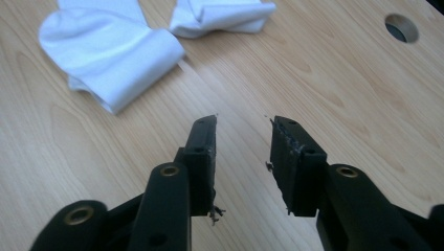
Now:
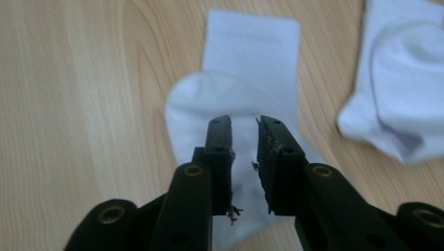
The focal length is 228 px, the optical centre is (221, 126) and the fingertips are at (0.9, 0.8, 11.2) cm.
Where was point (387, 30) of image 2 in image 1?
out of view
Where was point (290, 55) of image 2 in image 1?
out of view
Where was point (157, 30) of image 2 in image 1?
out of view
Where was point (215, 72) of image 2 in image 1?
[72, 8]
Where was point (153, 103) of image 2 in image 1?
[13, 46]
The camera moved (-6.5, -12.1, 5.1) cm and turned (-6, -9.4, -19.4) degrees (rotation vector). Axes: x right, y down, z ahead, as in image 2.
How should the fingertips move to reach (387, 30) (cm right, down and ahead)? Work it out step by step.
Same point in image 1: out of view, so can't triangulate
Depth by eye ≈ 18.7 cm
Right of the camera ≈ 13.9 cm
Down from the camera ≈ -7.9 cm
Offset = (right, down, depth) - fingertips = (13.9, -7.9, 18.7) - (0.9, 0.8, 11.2) = (13.0, -8.7, 7.5) cm
Between the fingers? no
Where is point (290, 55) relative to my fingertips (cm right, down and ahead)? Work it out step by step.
Same point in image 1: out of view, so can't triangulate
Depth by eye ≈ 17.3 cm
Right of the camera = (x - centre x) × depth / focal length = (290 - 221) × 17.3 / 228 = 5.2 cm
Down from the camera = (y - centre y) × depth / focal length = (55 - 126) × 17.3 / 228 = -5.4 cm
Offset = (right, down, depth) - fingertips = (5.2, -5.4, 17.3) - (0.9, 0.8, 11.2) = (4.3, -6.2, 6.1) cm
Between the fingers? no
